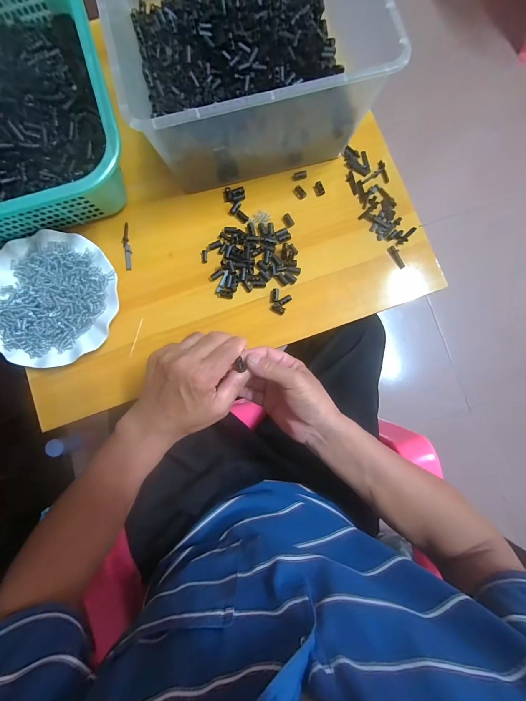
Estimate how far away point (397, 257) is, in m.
0.41
